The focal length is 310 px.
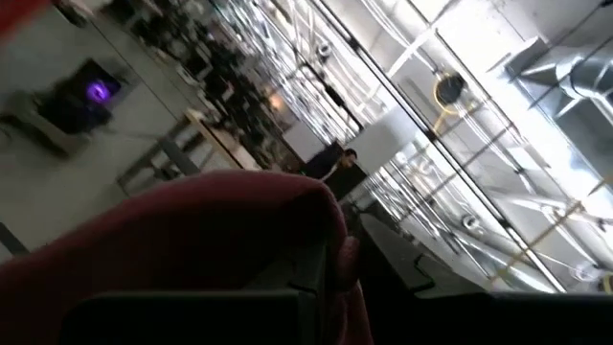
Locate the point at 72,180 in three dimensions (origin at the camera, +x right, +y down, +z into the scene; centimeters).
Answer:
(-154.8, 3.5, 200.2)

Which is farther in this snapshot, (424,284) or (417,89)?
(417,89)

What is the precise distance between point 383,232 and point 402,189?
13.976ft

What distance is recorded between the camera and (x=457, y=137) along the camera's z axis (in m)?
3.394

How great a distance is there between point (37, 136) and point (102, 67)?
0.650m

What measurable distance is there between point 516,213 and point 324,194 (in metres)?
4.310

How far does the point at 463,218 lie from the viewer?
4251 millimetres

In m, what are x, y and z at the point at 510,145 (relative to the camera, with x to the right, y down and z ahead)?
(2.048, -0.306, 3.101)

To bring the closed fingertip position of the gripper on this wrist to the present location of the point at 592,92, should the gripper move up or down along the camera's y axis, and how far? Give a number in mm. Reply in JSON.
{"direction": "up", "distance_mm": 505}

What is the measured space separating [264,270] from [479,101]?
3405 millimetres

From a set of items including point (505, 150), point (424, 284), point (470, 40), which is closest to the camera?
point (424, 284)

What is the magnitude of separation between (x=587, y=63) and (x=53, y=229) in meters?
3.124

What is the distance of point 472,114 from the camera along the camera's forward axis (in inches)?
126.63

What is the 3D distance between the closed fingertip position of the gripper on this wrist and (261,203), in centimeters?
2.9

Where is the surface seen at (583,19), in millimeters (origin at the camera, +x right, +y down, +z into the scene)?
(1764, -996, 1957)

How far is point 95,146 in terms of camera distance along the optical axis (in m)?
2.469

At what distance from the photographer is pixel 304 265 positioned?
67 millimetres

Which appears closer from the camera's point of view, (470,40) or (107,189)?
(107,189)

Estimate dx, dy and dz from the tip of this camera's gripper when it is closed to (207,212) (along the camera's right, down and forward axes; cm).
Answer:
(-4.7, -0.5, 0.3)

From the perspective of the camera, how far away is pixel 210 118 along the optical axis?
8.377ft

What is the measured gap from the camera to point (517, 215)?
3.616 metres

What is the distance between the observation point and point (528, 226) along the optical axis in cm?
358.0

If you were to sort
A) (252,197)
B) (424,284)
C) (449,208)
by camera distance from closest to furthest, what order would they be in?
1. (424,284)
2. (252,197)
3. (449,208)

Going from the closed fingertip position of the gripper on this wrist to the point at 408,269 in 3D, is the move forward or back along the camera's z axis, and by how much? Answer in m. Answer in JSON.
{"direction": "back", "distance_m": 0.044}

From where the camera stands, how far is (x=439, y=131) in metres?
3.067

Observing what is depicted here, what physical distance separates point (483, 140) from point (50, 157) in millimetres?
3809

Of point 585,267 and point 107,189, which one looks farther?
point 585,267
